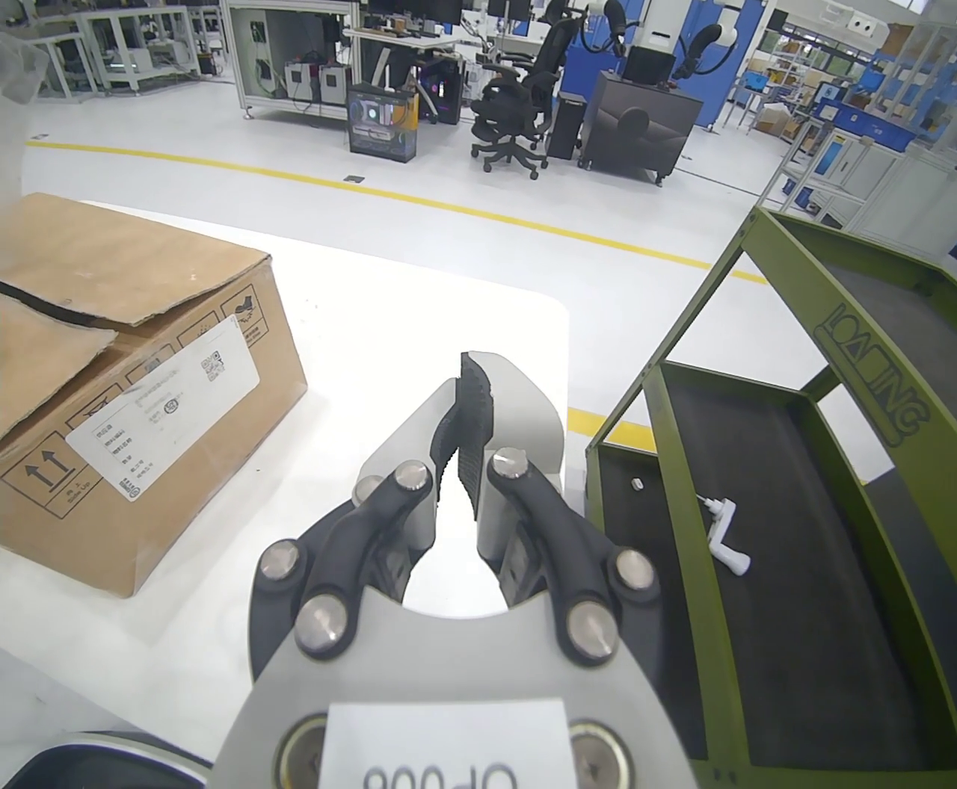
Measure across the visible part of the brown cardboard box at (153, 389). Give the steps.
True size ≈ 28.4 cm
Edges: (153, 223), (153, 568)
Apparent size = 568 − 223 = 345 px
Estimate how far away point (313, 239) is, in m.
1.77
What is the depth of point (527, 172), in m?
2.80
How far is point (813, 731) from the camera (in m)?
0.38
